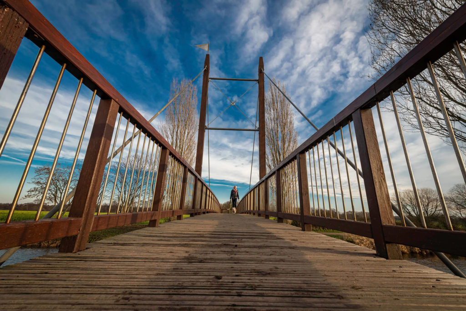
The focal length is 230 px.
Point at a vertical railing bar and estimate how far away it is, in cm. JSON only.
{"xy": [36, 145], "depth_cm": 122.8}
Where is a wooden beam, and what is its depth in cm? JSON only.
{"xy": [92, 175], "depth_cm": 140.0}
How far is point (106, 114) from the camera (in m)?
1.471
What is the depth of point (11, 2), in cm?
115.6
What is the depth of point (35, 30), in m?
1.208
